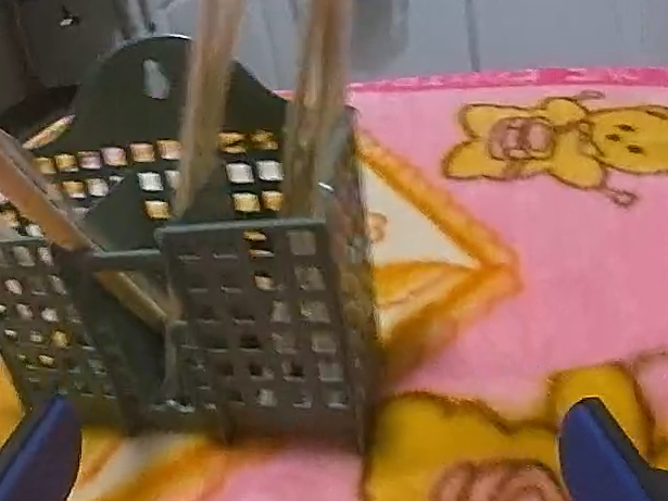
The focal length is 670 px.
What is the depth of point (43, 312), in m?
0.27
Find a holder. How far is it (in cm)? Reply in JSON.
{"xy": [274, 341], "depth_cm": 24.9}
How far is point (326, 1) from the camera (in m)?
0.24
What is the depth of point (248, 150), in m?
0.29
